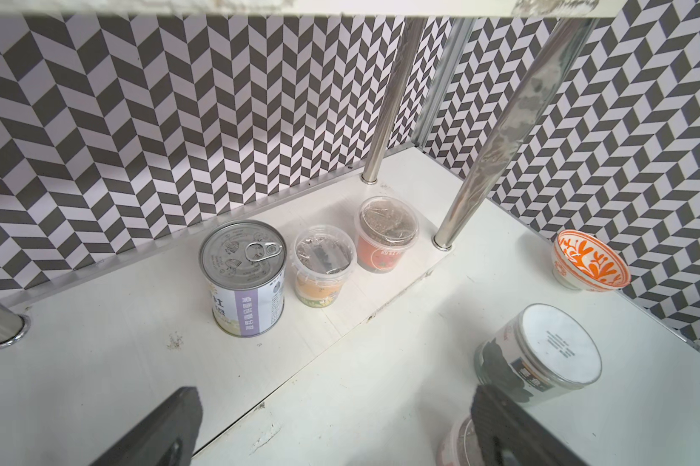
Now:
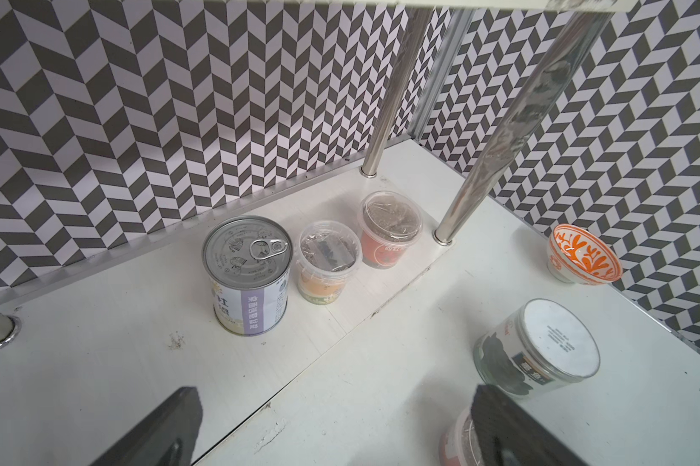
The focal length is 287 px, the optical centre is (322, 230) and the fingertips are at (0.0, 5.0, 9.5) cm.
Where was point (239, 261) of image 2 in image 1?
[234, 263]
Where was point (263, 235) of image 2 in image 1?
[258, 238]
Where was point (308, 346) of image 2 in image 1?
[303, 348]
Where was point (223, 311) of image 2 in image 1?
[219, 312]
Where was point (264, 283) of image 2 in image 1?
[257, 284]
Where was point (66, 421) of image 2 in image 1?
[68, 417]
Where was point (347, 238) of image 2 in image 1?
[342, 242]
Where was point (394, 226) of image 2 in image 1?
[391, 230]
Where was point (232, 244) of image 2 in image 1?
[228, 247]
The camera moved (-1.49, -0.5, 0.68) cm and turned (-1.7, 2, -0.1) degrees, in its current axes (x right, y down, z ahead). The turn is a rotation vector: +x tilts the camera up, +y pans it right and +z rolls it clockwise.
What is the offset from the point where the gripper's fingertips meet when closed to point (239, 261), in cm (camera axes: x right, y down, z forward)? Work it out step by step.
Same point in image 1: (234, 263)
Lens distortion: small
With the camera's turn undone = (234, 263) rotated by (1.7, -2, 0.1) degrees = (223, 255)
Parallax in x = 223 - 239 = -16 px
Pixels from centre = 223 - 322 = -99 px
Depth = (focal length × move right - pixels from centre × move ahead) / parallax = (287 × (-1.49) - (-99) × 0.68) / (-16) = (-427.63 - (-67.32)) / (-16) = -360.31 / (-16) = 22.5 cm
Right of the camera ≈ -6.6 cm
Down from the camera ≈ 2.3 cm
From the fingertips = (right, down, depth) - fingertips = (-6.6, 2.3, 22.5) - (0.0, 5.0, 9.5) = (-6.6, -2.7, 13.0) cm
Would the fingertips close on that exact spot? no
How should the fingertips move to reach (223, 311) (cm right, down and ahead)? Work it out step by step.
Same point in image 1: (219, 312)
Lens distortion: small, but non-square pixels can throw off triangulation
Depth ≈ 25.4 cm
Right of the camera ≈ -8.9 cm
Down from the camera ≈ 6.8 cm
From the fingertips = (right, down, depth) - fingertips = (-8.9, 6.8, 25.4) - (0.0, 5.0, 9.5) = (-8.9, 1.8, 15.9) cm
Would the fingertips close on that exact spot? no
